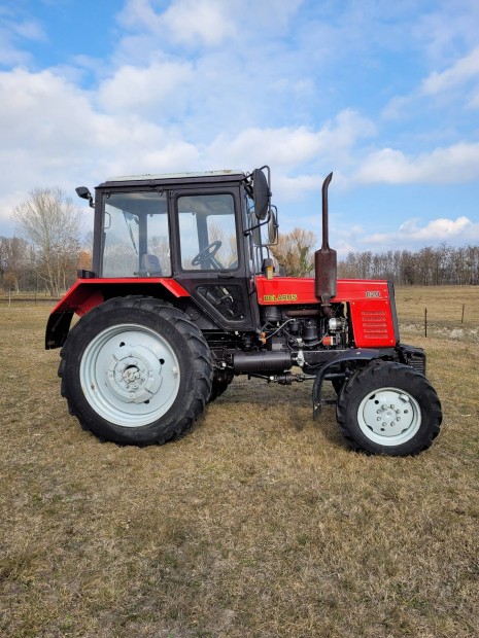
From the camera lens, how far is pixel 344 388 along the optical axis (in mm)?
3674

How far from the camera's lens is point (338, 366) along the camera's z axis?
161 inches

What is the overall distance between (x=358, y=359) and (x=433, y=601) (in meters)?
2.13

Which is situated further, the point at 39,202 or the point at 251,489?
the point at 39,202

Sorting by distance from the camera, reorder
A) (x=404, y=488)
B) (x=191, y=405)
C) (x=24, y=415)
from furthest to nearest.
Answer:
1. (x=24, y=415)
2. (x=191, y=405)
3. (x=404, y=488)

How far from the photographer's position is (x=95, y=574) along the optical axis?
2.23 m

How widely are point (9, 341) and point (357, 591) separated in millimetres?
12115

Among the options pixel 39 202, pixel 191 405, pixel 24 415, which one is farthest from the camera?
pixel 39 202

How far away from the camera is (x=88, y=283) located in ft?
13.5

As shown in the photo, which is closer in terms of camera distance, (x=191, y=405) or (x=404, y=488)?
(x=404, y=488)

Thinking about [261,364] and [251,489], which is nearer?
[251,489]

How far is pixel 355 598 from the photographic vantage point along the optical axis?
2059mm

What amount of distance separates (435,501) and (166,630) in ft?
6.27

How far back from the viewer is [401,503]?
2.87m

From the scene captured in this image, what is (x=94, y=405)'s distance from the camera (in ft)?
13.1

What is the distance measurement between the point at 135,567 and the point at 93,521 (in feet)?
1.88

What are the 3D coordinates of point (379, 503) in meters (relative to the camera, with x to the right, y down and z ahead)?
(0.93, 1.22, 2.88)

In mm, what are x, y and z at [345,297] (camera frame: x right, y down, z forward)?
(1074, -214, 4406)

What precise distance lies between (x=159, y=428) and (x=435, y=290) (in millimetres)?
48714

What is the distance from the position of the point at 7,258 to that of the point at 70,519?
232ft

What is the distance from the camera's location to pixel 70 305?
431cm

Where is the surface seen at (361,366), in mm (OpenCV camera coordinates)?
(1117, 440, 4000)

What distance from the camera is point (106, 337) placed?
407 cm
